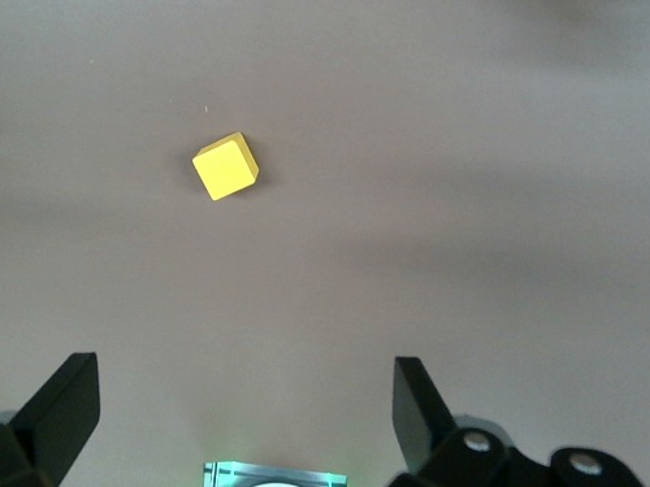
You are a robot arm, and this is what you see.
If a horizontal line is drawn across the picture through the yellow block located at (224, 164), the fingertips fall below it.
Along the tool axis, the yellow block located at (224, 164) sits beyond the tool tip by 0.352 meters.
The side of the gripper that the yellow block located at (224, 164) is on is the left.
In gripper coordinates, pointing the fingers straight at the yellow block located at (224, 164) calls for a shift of 0.046 meters left and 0.042 meters up.
